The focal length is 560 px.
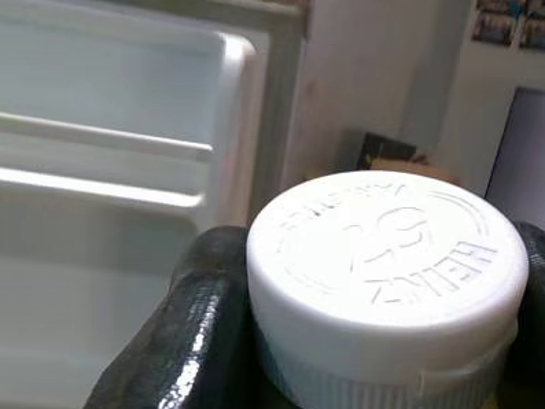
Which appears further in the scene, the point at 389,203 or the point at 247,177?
the point at 247,177

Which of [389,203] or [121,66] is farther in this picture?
[121,66]

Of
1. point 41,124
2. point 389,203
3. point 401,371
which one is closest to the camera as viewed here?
point 401,371

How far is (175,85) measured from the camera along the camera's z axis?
1.583 ft

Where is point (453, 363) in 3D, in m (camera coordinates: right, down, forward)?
(0.021, 0.019, 0.063)

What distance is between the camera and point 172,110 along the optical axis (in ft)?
1.59

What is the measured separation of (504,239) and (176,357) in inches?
1.81

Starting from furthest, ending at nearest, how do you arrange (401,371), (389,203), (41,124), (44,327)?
1. (44,327)
2. (41,124)
3. (389,203)
4. (401,371)

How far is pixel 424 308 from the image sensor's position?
0.06 metres

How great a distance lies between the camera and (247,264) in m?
0.07

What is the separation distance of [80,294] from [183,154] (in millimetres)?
188

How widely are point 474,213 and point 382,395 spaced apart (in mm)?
31

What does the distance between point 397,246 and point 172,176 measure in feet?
1.25

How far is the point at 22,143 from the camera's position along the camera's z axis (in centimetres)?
44.0

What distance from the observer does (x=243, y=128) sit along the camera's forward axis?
439 millimetres

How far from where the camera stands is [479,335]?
2.47 inches

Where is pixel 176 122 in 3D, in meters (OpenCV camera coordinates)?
(-0.081, -0.070, 0.487)

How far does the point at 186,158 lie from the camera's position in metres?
0.43

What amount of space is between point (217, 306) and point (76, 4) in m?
0.46

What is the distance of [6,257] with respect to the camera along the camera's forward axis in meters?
0.52

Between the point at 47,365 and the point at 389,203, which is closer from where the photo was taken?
the point at 389,203

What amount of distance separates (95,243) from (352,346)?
474 mm

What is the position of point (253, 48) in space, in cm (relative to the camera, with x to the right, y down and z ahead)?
(-1.4, -12.1, 43.6)
